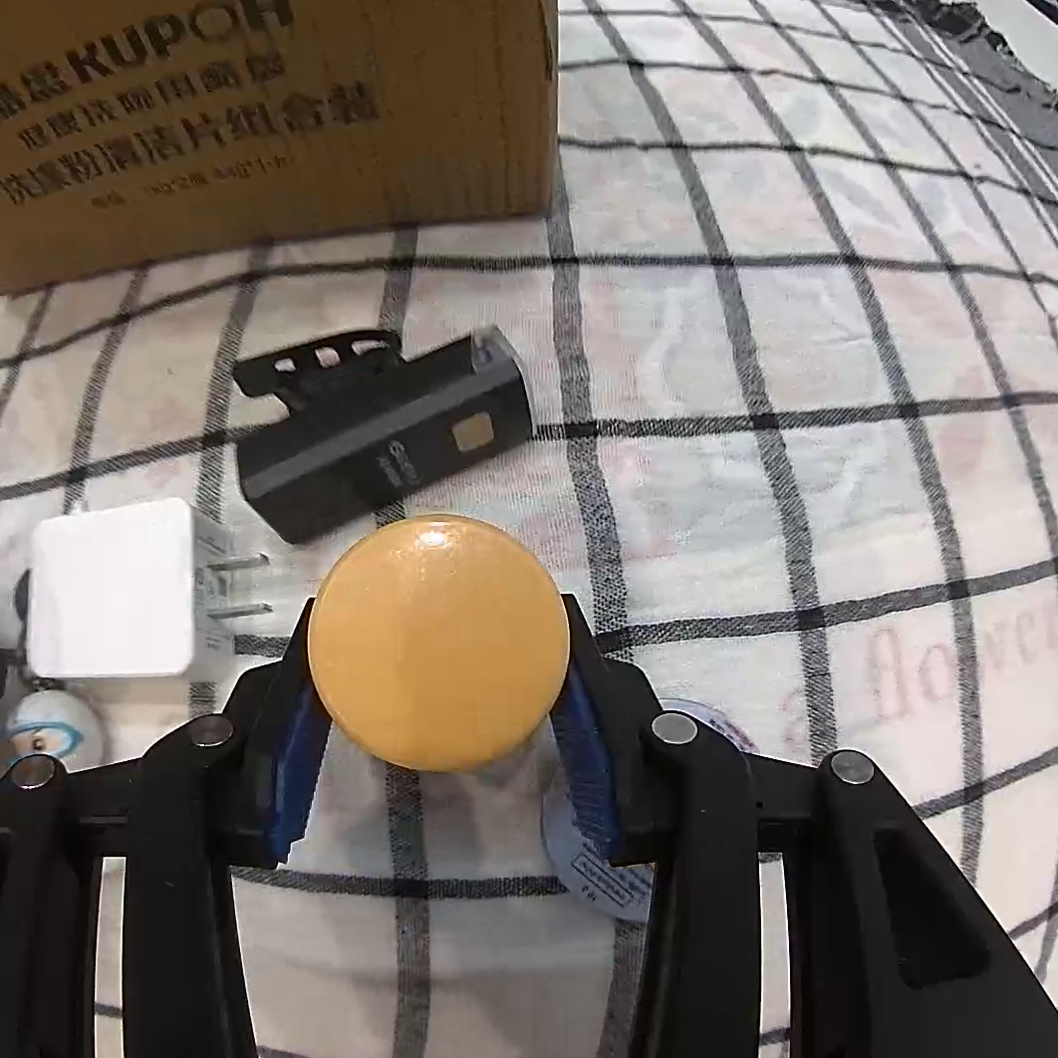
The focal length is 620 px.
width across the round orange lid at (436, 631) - 1.5 inches
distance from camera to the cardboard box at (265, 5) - 4.3 inches
